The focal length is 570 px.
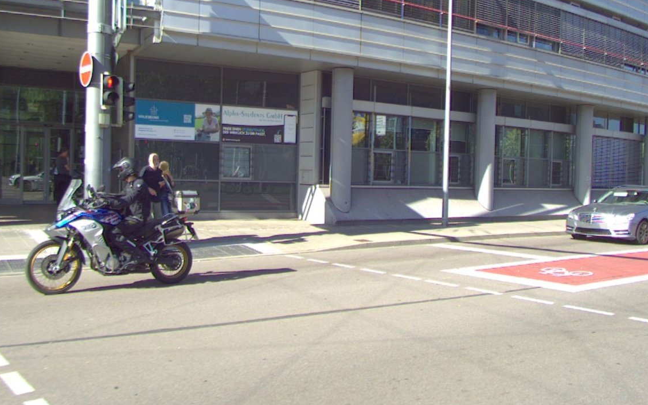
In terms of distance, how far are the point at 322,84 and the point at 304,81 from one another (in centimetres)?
65

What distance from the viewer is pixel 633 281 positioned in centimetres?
895

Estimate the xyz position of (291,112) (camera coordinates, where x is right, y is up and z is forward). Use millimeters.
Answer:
(-981, 2570, 16770)

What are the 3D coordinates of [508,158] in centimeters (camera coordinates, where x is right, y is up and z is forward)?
(675, 158, 2137)

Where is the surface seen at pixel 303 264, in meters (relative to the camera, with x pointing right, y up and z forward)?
(-0.36, -1.01, 9.76)

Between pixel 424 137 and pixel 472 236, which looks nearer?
pixel 472 236

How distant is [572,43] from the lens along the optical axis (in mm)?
20853

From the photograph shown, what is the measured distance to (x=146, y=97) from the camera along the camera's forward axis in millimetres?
14899

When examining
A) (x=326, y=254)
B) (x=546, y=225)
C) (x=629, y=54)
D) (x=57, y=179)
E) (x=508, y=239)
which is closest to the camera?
(x=326, y=254)

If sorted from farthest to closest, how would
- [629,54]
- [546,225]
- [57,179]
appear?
[629,54]
[546,225]
[57,179]

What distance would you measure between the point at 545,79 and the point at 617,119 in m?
7.68

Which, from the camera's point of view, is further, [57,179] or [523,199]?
[523,199]

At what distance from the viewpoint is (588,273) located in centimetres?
948

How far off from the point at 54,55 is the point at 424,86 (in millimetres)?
11338

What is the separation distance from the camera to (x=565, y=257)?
38.1 ft

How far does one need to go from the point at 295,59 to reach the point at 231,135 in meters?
2.75

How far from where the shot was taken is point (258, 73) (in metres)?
16.3

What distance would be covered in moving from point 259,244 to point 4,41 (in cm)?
856

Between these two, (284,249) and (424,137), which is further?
(424,137)

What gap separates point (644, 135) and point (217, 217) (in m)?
20.7

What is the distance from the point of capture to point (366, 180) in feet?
57.3

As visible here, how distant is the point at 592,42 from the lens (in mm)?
21700

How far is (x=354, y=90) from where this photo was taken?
17029mm
